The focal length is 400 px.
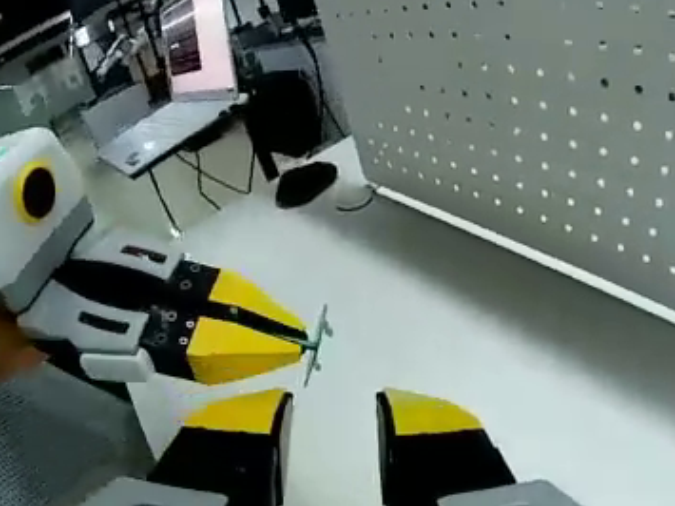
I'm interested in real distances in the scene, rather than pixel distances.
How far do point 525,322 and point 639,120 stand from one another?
0.181m

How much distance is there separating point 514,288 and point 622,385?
0.137 metres

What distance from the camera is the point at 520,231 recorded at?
0.352 metres

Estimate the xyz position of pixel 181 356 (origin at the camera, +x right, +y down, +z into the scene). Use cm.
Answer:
(-6.2, 4.3, 15.1)

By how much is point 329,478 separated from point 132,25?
19.334ft

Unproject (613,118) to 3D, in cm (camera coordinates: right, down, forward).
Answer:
(18.9, -8.4, 21.5)

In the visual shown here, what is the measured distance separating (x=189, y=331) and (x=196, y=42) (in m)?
0.745

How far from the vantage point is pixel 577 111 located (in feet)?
0.775

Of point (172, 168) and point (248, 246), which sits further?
point (172, 168)

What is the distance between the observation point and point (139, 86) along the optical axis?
12.179ft

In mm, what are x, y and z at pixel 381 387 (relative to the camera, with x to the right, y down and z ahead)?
(34, 105, 301)

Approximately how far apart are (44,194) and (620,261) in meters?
0.383

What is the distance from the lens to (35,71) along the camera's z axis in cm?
399.8

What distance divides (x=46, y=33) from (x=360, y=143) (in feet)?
19.969

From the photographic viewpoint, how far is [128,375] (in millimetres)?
150

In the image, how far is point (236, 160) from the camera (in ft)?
10.012

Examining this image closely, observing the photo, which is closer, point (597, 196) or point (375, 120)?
point (597, 196)

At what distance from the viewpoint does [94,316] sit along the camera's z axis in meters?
0.152

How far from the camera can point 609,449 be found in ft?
0.648

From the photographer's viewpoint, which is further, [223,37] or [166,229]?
[166,229]

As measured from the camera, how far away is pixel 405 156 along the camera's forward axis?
1.420 feet

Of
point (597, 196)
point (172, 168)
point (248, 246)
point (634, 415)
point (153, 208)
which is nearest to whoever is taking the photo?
point (634, 415)

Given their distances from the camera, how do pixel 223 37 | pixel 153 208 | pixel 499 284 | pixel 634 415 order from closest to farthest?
pixel 634 415
pixel 499 284
pixel 223 37
pixel 153 208
